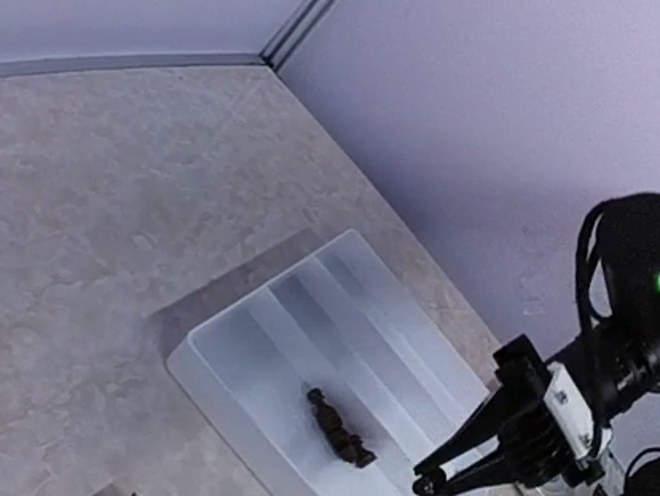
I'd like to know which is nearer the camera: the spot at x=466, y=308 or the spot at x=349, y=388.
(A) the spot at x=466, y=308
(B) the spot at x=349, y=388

B

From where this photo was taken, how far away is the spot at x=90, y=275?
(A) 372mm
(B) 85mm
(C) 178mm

A

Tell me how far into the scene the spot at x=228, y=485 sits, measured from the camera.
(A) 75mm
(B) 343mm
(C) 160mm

B

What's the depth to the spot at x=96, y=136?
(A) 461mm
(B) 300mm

A

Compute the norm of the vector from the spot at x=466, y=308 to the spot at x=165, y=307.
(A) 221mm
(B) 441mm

B

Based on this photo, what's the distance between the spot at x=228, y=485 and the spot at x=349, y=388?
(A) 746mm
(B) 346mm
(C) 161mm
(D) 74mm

C

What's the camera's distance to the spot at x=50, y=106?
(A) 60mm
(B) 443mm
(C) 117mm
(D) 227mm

B

